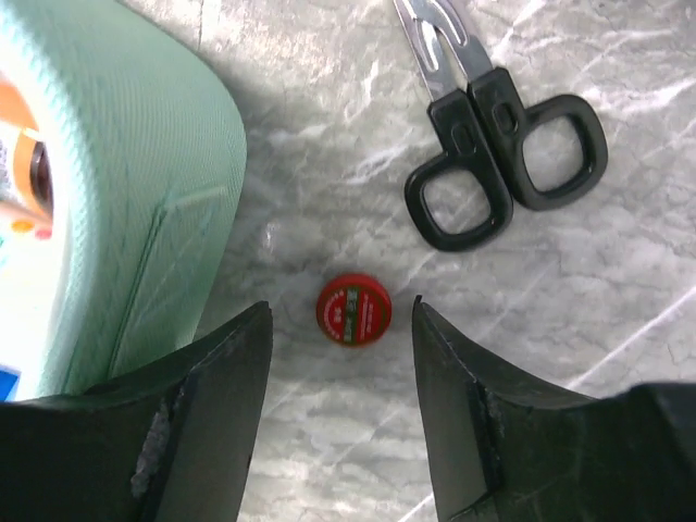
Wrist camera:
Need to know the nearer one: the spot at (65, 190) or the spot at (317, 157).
The spot at (65, 190)

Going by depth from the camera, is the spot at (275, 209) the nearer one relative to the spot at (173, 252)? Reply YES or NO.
NO

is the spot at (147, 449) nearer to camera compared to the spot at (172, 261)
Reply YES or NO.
YES

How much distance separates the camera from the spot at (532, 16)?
4.8 in

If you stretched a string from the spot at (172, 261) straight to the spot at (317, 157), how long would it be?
2.4 in

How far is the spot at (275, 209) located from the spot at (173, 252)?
2.1 in

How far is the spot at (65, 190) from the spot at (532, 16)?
5.0 in

